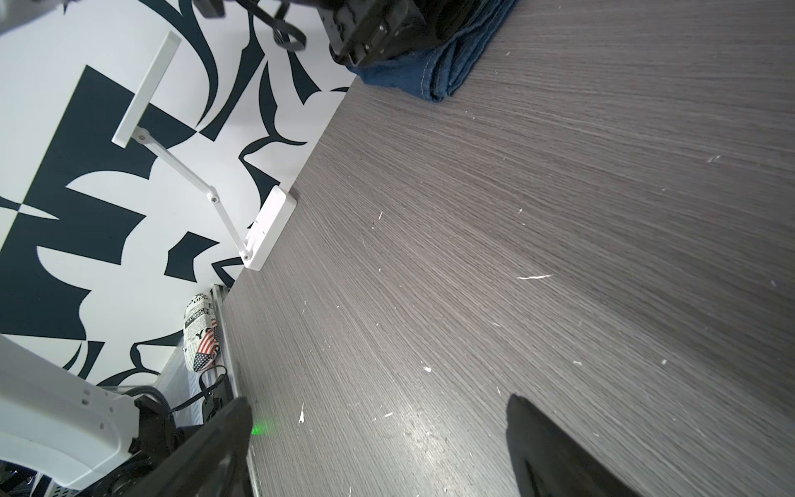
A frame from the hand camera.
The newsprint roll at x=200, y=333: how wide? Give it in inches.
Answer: 2.6 in
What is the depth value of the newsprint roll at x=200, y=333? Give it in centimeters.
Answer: 51.1 cm
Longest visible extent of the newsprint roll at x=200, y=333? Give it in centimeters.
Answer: 15.1 cm
